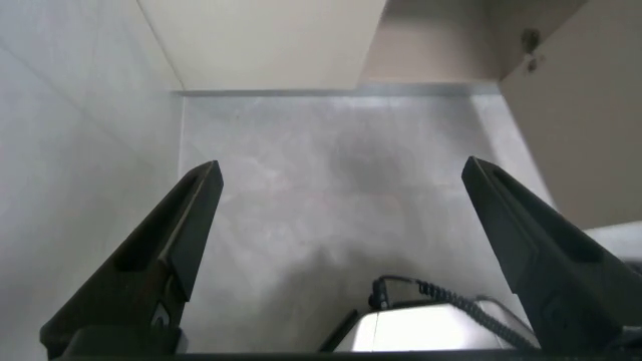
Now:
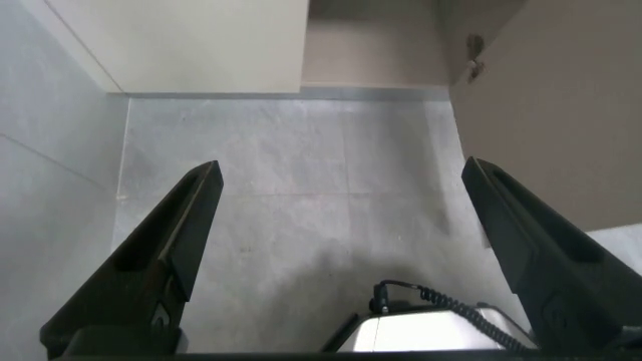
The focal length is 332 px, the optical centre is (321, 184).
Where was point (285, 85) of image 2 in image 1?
[344, 81]
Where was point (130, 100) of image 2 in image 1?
[188, 99]
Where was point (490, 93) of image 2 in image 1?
[550, 86]
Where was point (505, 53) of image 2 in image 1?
[570, 46]
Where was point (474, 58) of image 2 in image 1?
[531, 52]
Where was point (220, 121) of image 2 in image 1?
[273, 118]
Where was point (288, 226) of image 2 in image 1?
[346, 220]
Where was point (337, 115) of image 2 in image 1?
[386, 111]
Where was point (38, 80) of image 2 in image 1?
[124, 80]
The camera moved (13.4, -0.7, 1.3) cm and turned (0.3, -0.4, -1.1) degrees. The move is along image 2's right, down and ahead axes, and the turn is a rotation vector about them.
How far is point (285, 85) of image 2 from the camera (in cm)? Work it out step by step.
Match in image 1: (344, 81)
Lens distortion: small
Corrected for the turn = (344, 81) rotated by (-0.3, 0.4, 1.1) degrees = (348, 83)
Shift in x = 348 - 285 = 63 px
Pixels from centre = 348 - 321 = 27 px
Depth = (focal length * move right - pixels from centre * move ahead) / shift = (332 * 13.4 - 27 * 1.3) / 63 = (4448.8 - 35.1) / 63 = 4413.7 / 63 = 70.1 cm
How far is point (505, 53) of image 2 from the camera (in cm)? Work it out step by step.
Match in image 1: (570, 46)
Lens distortion: small
Corrected for the turn = (570, 46) rotated by (-0.3, 0.4, 1.1) degrees = (576, 52)
Shift in x = 576 - 505 = 71 px
Pixels from centre = 576 - 321 = 255 px
Depth = (focal length * move right - pixels from centre * move ahead) / shift = (332 * 13.4 - 255 * 1.3) / 71 = (4448.8 - 331.5) / 71 = 4117.3 / 71 = 58.0 cm
